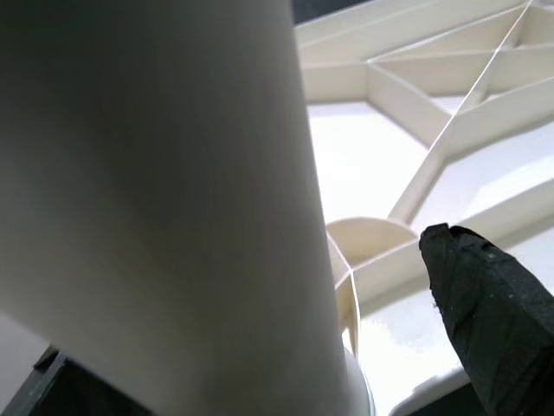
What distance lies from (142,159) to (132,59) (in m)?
0.013

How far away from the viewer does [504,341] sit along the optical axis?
0.217 ft

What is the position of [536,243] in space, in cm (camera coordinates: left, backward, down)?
(-11.9, -16.0, 1.7)

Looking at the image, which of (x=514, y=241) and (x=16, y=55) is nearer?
(x=16, y=55)

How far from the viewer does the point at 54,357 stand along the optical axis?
6.3 centimetres

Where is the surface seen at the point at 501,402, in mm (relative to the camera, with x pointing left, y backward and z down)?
(-43, -68, 38)

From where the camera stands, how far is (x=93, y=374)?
0.220 feet

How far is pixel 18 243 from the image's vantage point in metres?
0.051

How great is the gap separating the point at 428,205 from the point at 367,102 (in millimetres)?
138

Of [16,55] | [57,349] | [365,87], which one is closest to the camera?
[16,55]

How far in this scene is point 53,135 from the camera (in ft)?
0.147

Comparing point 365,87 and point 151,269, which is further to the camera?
point 365,87

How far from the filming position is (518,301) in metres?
0.062

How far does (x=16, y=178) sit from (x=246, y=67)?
0.115 ft

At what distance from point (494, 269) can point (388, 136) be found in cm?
20.5

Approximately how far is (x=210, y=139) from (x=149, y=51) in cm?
1.3

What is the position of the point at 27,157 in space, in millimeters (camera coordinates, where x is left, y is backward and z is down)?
(33, -45, -6)

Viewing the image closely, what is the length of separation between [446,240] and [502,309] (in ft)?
0.078

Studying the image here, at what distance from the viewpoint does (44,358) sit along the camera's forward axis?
0.063 m

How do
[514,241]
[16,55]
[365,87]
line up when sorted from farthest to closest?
[365,87], [514,241], [16,55]

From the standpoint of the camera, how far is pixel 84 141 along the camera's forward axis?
45 millimetres

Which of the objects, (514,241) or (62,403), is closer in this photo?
(62,403)

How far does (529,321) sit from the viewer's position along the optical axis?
0.060 meters
